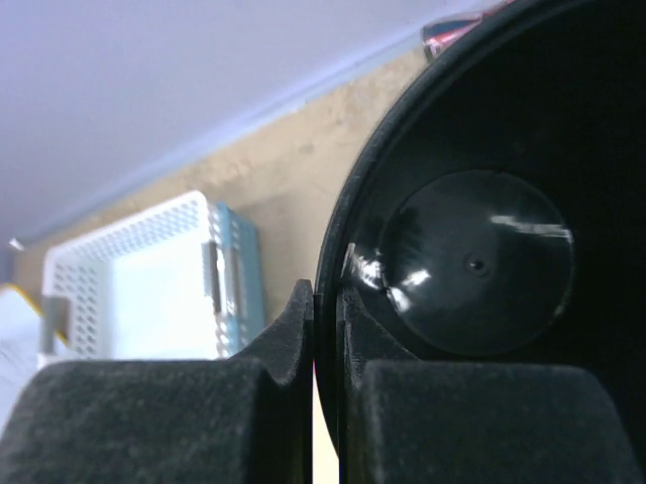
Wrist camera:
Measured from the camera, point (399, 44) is 515 mm away.
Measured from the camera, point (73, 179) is 675 mm away.
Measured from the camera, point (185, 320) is 533 mm away.
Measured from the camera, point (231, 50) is 494 mm away.
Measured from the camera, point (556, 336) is 200 mm away.
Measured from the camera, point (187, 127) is 608 mm away.
